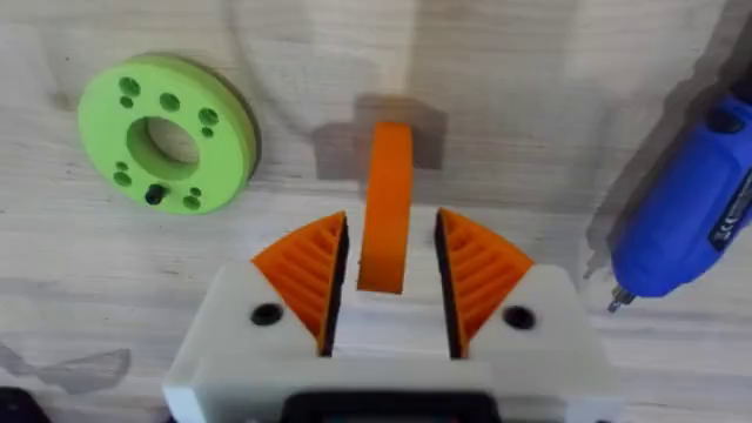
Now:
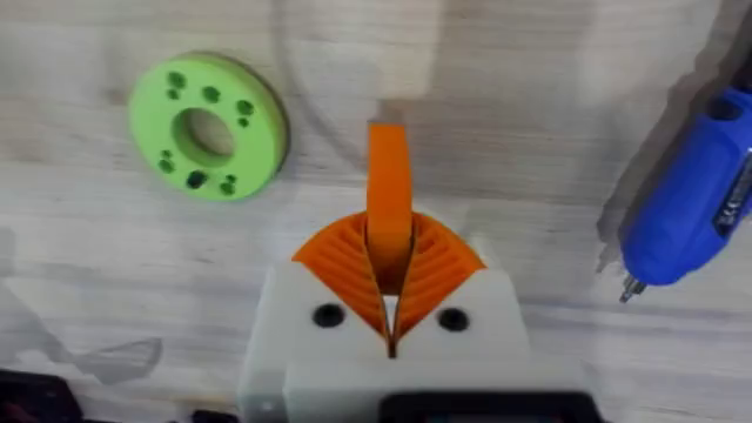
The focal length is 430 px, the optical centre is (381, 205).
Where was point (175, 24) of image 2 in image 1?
[124, 21]
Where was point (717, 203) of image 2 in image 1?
[714, 220]
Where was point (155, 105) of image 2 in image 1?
[107, 113]
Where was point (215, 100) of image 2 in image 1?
[175, 108]
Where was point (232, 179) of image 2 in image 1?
[196, 192]
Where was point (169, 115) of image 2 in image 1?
[123, 125]
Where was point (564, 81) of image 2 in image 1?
[555, 86]
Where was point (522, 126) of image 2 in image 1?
[510, 133]
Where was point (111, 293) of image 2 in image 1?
[73, 306]
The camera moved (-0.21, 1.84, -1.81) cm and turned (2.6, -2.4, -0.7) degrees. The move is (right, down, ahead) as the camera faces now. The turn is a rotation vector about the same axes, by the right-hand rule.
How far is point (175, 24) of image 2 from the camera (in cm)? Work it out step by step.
Same point in image 1: (124, 21)
Lens distortion: small
Corrected for the turn = (124, 21) rotated by (-2.6, 2.4, 0.7) degrees = (154, 45)
Parallax in x = 154 − 175 = -21 px
Pixels from centre = 154 − 381 = -227 px
Depth = (focal length × move right − pixels from centre × move ahead) ÷ parallax = (430 × (-0.21) − (-227) × (-1.81)) ÷ (-21) = (-90.3 − 410.87) ÷ (-21) = -501.17 ÷ (-21) = 23.9 cm
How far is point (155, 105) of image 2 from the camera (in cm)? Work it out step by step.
Same point in image 1: (107, 113)
Lens distortion: small
Corrected for the turn = (107, 113) rotated by (-2.6, 2.4, 0.7) degrees = (135, 132)
Parallax in y = 132 − 105 = 27 px
Pixels from centre = 132 − 205 = -73 px
Depth = (focal length × move down − pixels from centre × move ahead) ÷ parallax = (430 × 1.84 − (-73) × (-1.81)) ÷ 27 = (791.2 − 132.13) ÷ 27 = 659.07 ÷ 27 = 24.4 cm
